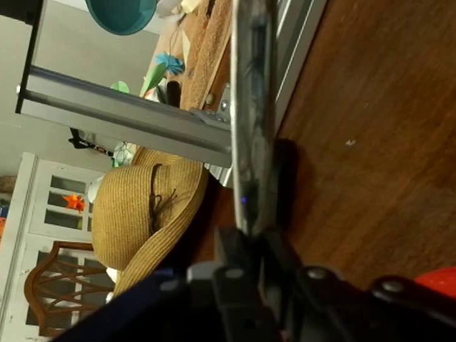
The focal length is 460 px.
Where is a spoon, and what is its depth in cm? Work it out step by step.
Location: (254, 124)
Opposite edges: (230, 108), (273, 108)
Span in the image = 273 − 230 = 43 px
Actual span ≈ 1.3 cm
Distance from the camera = focal length × actual span ÷ span in the image = 460 × 1.3 ÷ 43 = 13.9 cm
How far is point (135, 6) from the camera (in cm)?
46.1
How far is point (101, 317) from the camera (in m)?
0.107
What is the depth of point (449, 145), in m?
0.284
